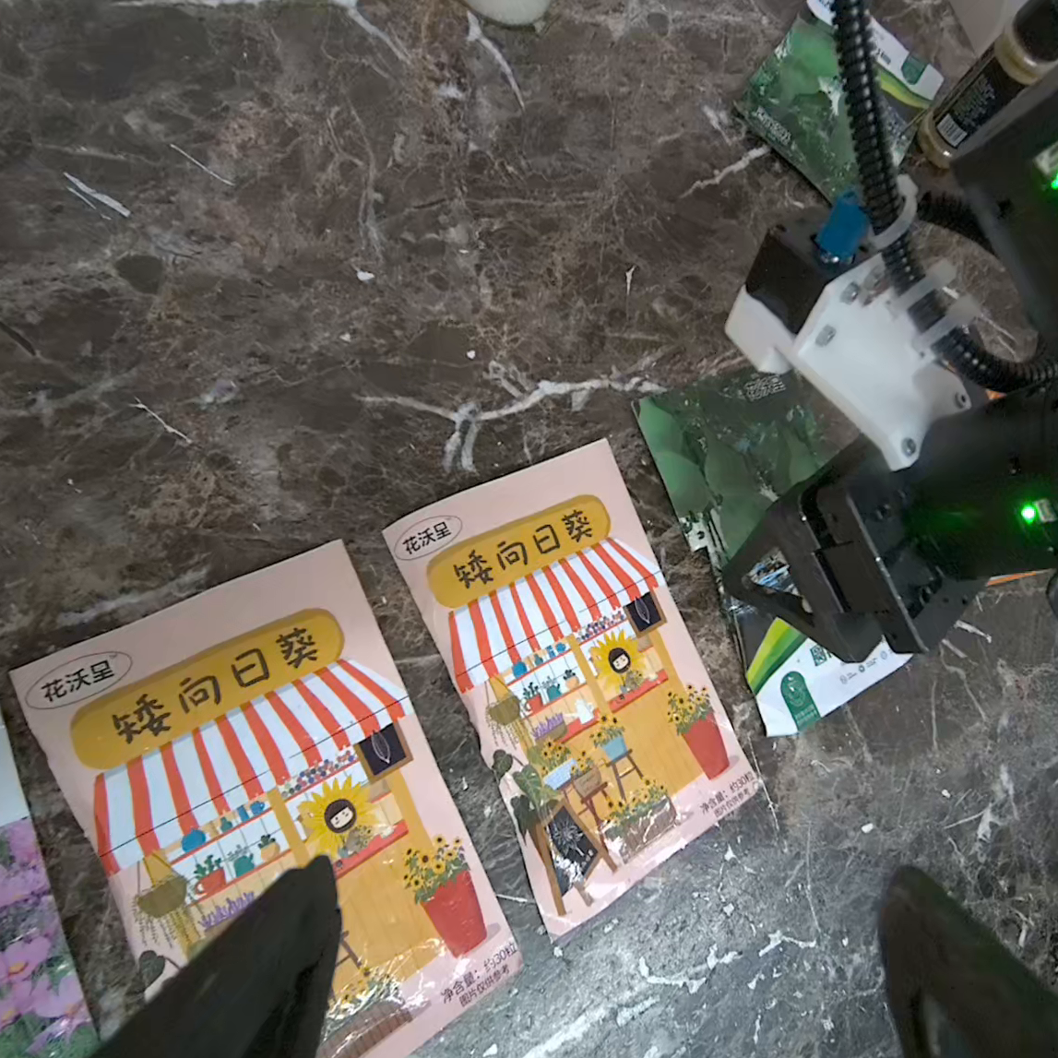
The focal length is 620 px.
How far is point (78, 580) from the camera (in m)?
0.22
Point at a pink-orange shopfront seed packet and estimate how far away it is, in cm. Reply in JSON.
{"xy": [611, 751], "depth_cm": 27.1}
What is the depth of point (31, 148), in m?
0.25
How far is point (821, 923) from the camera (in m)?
0.29
